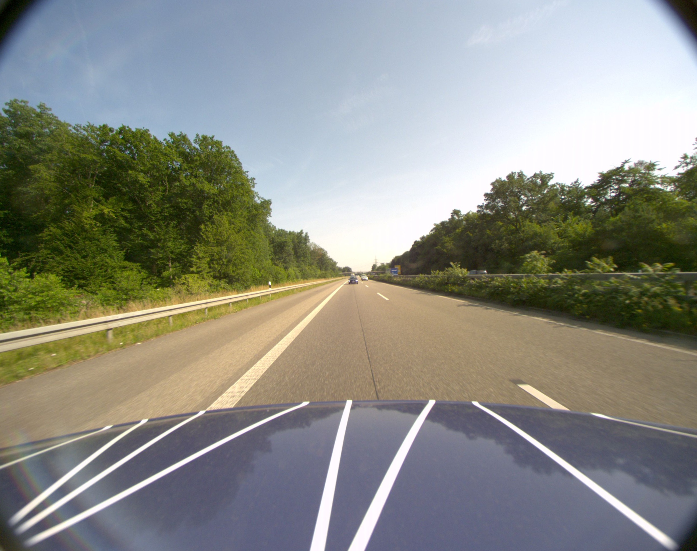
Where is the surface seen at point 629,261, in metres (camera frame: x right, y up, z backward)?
(31.56, 1.85, -27.58)

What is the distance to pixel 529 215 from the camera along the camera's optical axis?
2286 inches

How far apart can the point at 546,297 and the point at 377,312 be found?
630cm

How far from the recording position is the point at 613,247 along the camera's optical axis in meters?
29.8

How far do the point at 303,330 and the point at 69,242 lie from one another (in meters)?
36.7

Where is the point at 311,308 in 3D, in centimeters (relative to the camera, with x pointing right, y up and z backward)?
(-201, -160, -1285)

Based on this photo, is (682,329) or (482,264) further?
(482,264)

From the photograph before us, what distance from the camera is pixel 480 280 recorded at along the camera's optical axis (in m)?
15.2

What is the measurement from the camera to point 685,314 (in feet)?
17.6

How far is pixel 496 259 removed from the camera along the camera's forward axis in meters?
59.2

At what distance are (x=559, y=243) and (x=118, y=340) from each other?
6238cm

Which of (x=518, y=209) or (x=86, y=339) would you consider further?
(x=518, y=209)

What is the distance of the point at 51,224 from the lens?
98.9 feet

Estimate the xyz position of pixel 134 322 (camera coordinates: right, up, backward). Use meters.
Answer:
(-5.85, -1.20, -6.64)

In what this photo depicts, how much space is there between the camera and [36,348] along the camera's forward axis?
4.52 metres

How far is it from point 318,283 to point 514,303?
33.9 meters

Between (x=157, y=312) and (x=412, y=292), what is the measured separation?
1825 cm

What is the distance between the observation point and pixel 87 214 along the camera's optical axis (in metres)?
27.6

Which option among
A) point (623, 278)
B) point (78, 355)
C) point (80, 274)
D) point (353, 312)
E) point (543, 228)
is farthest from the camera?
point (543, 228)

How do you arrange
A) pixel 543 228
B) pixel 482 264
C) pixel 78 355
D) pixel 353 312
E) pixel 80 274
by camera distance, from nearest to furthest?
pixel 78 355 < pixel 353 312 < pixel 80 274 < pixel 543 228 < pixel 482 264

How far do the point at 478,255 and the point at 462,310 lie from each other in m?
61.7

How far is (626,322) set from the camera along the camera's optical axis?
6057 mm

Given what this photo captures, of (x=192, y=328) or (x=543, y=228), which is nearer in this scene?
(x=192, y=328)
